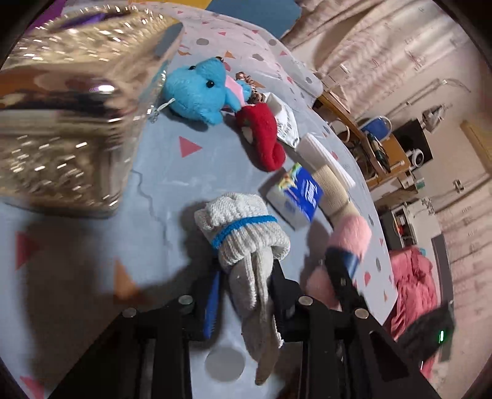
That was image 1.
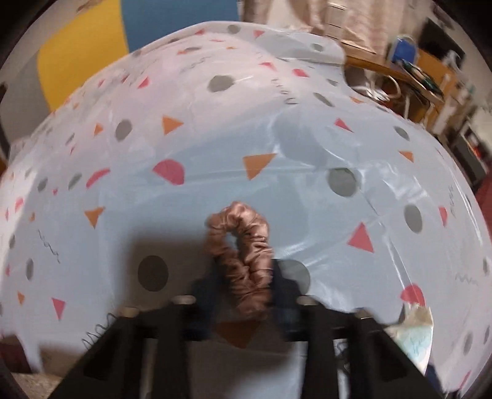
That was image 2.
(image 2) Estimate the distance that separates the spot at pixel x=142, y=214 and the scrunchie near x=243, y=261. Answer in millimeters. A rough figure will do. A string stretched from the spot at pixel x=142, y=214 to the scrunchie near x=243, y=261 would measure 97 mm.
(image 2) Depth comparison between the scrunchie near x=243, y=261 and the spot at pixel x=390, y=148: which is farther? When the scrunchie near x=243, y=261 and the spot at pixel x=390, y=148 are compared by camera distance, the farther is the spot at pixel x=390, y=148.
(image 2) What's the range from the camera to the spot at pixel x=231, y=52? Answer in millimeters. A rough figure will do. The spot at pixel x=231, y=52 lies at roughly 212 mm from the camera.
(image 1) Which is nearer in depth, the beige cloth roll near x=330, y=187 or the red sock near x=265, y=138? Between the beige cloth roll near x=330, y=187 and the red sock near x=265, y=138, the lens is nearest to the red sock.
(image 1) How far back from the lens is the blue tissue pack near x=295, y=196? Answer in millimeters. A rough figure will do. The picture puts the blue tissue pack near x=295, y=196 at a depth of 192 mm.
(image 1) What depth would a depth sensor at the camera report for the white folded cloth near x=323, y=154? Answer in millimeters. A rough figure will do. The picture puts the white folded cloth near x=323, y=154 at a depth of 248 mm.
